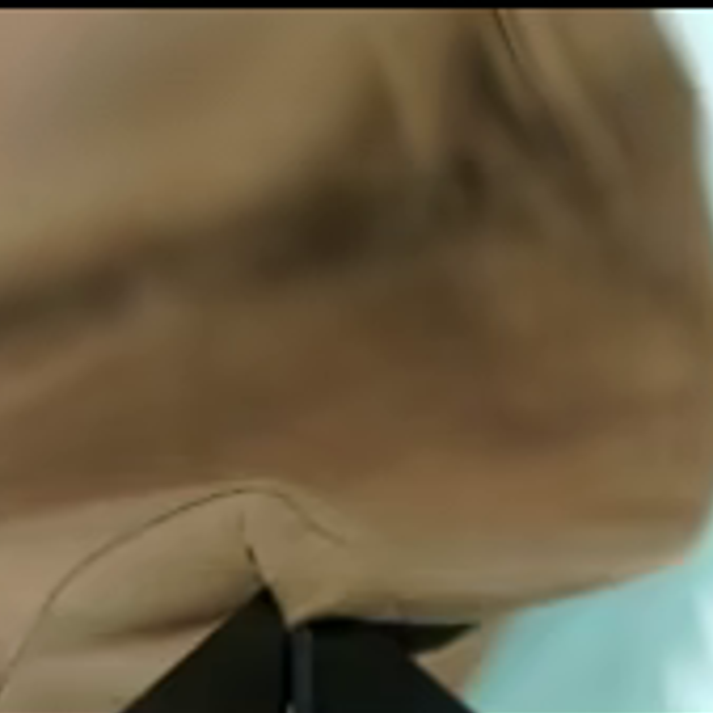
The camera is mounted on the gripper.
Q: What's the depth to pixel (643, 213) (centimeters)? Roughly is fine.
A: Looking through the camera, pixel (643, 213) is about 26 centimeters away.
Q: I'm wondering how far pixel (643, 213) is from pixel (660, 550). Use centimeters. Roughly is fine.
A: distance from pixel (660, 550) to pixel (643, 213) is roughly 9 centimeters
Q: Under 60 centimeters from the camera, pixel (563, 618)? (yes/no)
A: Yes
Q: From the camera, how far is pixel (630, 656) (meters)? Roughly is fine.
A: Measured from the camera, pixel (630, 656) is 0.27 meters away.
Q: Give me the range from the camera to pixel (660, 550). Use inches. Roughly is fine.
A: From where the picture was taken, pixel (660, 550) is about 10 inches away.
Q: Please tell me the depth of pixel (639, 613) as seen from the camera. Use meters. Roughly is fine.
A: Pixel (639, 613) sits 0.27 meters from the camera.
